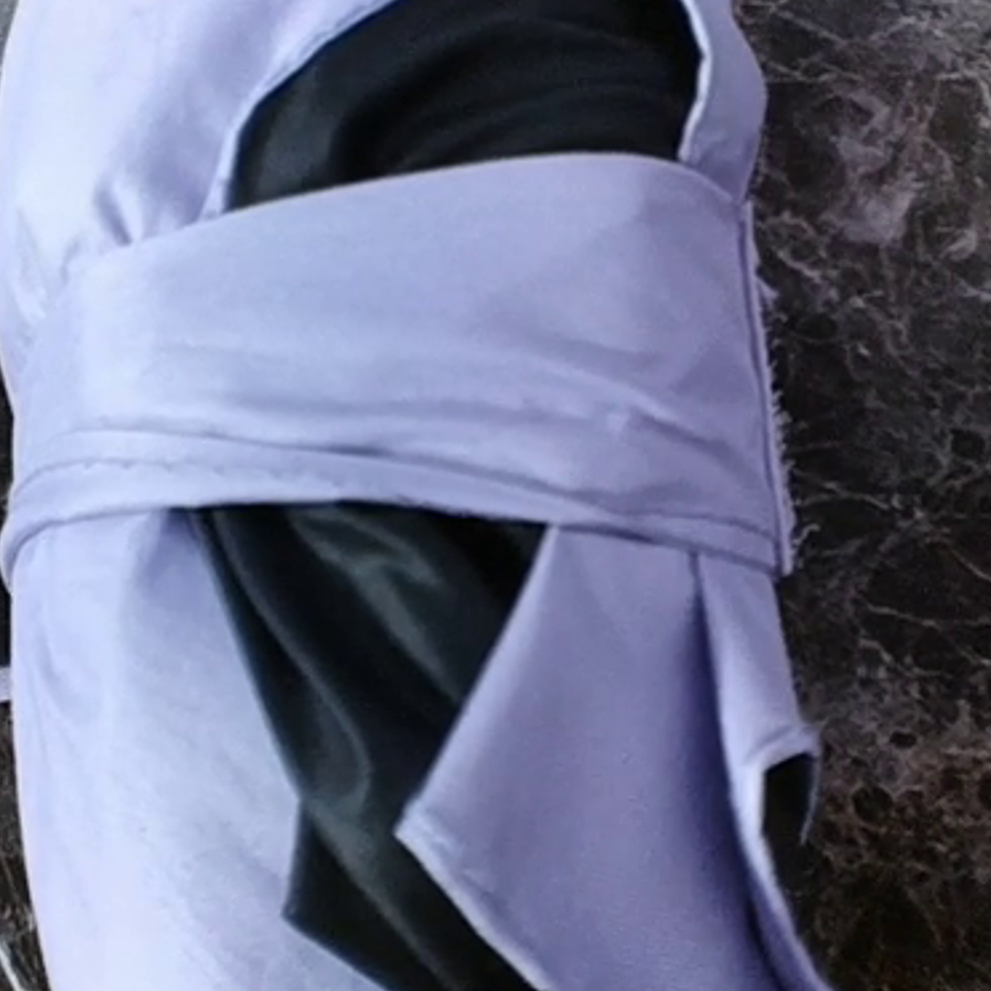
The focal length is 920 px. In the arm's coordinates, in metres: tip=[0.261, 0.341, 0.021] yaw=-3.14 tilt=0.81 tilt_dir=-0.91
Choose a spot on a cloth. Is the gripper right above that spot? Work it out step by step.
Cloth: at (564, 380)
Where the gripper would land: (519, 913)
Gap right in the image ≈ 0.025 m
Gap up in the image ≈ 0.055 m
Image right, in the arm's axes = (cos(yaw), sin(yaw)) = (cos(-3.14), sin(-3.14)) = (-1.000, -0.002)
Image up, in the arm's axes = (-sin(yaw), cos(yaw)) = (0.002, -1.000)
Move = gap right × image right + gap up × image up = 0.025 × (-1.000, -0.002) + 0.055 × (0.002, -1.000) = (-0.025, -0.055) m
New position = tip + move = (0.261, 0.341) + (-0.025, -0.055) = (0.236, 0.286) m
Length of the move = √((-0.025)² + (-0.055)²) = 0.060 m
Lined up (within 0.02 m)? 0.060 ≥ 0.02, so no
